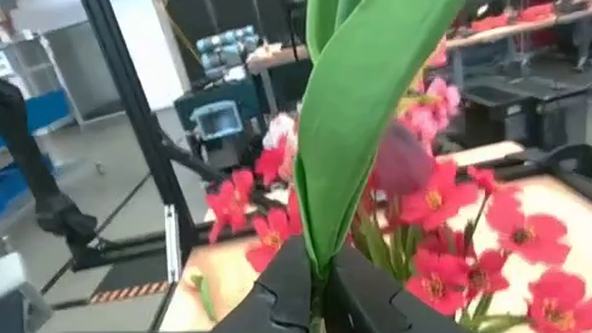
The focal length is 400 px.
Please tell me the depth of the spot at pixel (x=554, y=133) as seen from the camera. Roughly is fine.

2.1 m

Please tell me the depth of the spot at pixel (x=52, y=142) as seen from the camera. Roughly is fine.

4.6 m

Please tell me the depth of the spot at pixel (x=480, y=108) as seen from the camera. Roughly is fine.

2.3 m

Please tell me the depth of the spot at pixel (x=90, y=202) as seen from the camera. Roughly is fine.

3.6 m

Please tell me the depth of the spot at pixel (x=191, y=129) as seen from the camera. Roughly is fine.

2.7 m

